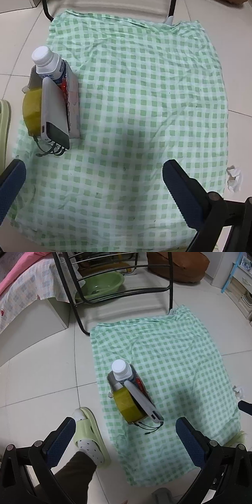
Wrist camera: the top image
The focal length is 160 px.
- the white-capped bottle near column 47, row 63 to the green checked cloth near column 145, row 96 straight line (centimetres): 26.0
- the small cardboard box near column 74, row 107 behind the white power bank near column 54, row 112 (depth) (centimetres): 9.3
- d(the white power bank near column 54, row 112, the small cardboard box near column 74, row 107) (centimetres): 9.6
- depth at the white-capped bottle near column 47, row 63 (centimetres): 26.4
